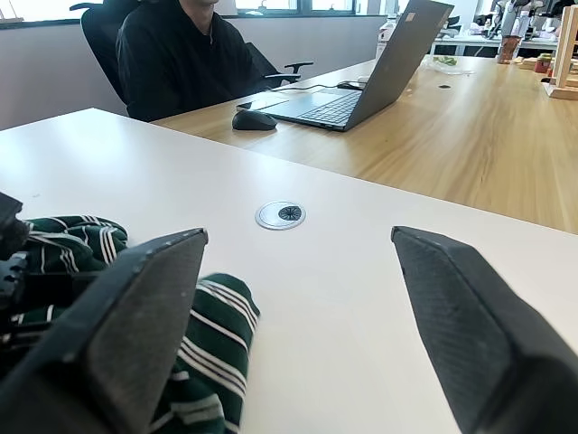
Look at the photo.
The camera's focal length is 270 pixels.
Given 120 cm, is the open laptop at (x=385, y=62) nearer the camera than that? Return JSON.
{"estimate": true}
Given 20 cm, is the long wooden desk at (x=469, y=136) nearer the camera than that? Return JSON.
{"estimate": false}
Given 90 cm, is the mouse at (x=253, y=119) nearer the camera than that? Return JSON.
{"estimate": true}
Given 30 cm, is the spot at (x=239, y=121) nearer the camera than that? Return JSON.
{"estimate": false}
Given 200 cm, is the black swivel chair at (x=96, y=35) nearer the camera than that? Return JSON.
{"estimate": true}
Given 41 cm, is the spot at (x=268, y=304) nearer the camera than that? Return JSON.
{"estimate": true}
